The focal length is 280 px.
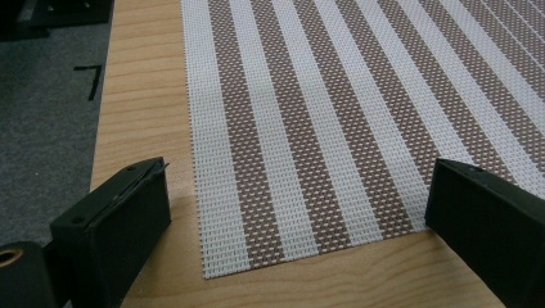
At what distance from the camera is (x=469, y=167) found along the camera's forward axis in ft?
0.247

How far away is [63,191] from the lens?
2.504 feet

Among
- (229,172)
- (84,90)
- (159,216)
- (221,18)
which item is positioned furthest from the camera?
(84,90)

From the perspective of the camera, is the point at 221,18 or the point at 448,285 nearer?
the point at 448,285

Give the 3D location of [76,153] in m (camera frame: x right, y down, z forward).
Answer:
(-0.582, -0.003, 0.822)

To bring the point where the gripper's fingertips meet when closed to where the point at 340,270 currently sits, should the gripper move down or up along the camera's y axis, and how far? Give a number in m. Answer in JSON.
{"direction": "down", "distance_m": 0.029}

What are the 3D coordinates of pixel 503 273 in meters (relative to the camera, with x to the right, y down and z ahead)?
(0.052, 0.027, 0.063)

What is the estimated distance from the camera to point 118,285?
0.063m

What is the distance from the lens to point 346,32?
139 mm

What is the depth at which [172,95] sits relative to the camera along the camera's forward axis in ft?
0.395

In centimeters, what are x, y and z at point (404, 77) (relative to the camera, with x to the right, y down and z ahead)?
(5.9, -3.5, 12.6)

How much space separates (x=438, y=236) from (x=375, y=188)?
1.01 inches

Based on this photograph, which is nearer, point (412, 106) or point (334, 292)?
point (334, 292)

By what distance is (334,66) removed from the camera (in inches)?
5.05

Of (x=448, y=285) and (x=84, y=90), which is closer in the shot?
(x=448, y=285)

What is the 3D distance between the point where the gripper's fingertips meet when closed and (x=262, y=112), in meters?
0.029

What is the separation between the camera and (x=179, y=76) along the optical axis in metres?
0.126

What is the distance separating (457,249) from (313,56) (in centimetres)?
9.6

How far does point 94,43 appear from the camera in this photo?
1042mm

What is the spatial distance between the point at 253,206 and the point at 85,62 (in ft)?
3.849

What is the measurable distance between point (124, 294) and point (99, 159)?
0.061 metres

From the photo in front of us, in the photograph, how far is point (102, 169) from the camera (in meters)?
0.105

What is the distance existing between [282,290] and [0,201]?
99.2cm

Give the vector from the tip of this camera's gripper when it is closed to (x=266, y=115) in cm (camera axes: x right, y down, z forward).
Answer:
(-1.2, -2.4, 0.2)

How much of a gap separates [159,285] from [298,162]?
2.44 inches

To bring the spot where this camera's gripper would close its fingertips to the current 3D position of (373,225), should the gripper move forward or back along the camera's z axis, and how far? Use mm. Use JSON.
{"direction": "back", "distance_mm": 19}

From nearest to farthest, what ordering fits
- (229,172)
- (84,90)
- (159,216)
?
1. (159,216)
2. (229,172)
3. (84,90)
